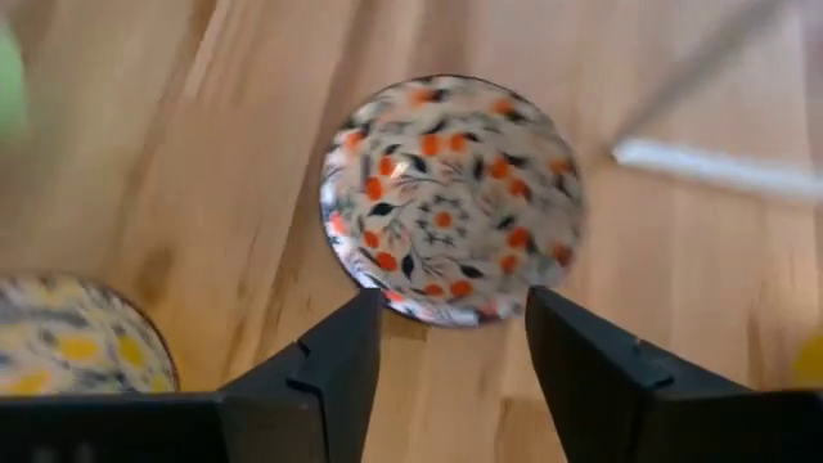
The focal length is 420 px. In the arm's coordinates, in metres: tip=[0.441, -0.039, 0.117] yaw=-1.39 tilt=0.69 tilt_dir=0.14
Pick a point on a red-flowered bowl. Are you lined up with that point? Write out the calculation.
Red-flowered bowl: at (453, 190)
Going straight down, the gripper lands at: (432, 340)
Error right in the image ≈ 0.012 m
Error up in the image ≈ 0.080 m
Image right, in the arm's axes = (cos(yaw), sin(yaw)) = (cos(-1.39), sin(-1.39)) = (0.180, -0.984)
Image up, in the arm's axes = (-sin(yaw), cos(yaw)) = (0.984, 0.180)
Move = error right · image right + error up · image up = 0.012 · (0.180, -0.984) + 0.080 · (0.984, 0.180) = (0.081, 0.003) m
Goal = tip + move = (0.441, -0.039) + (0.081, 0.003) = (0.522, -0.036) m
Length of the move = √(0.081² + 0.003²) = 0.081 m
Lined up (within 0.02 m)? 0.081 ≥ 0.02, so no
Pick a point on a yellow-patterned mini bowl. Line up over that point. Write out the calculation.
Yellow-patterned mini bowl: at (81, 345)
Going straight down, the gripper lands at: (432, 340)
Error right in the image ≈ -0.169 m
Error up in the image ≈ -0.005 m
Image right, in the arm's axes = (cos(yaw), sin(yaw)) = (cos(-1.39), sin(-1.39)) = (0.180, -0.984)
Image up, in the arm's axes = (-sin(yaw), cos(yaw)) = (0.984, 0.180)
Move = error right · image right + error up · image up = -0.169 · (0.180, -0.984) + (-0.005) · (0.984, 0.180) = (-0.035, 0.165) m
Goal = tip + move = (0.441, -0.039) + (-0.035, 0.165) = (0.406, 0.126) m
Length of the move = √((-0.035)² + 0.165²) = 0.169 m
Lined up before the move (within 0.02 m)? 0.169 ≥ 0.02, so no
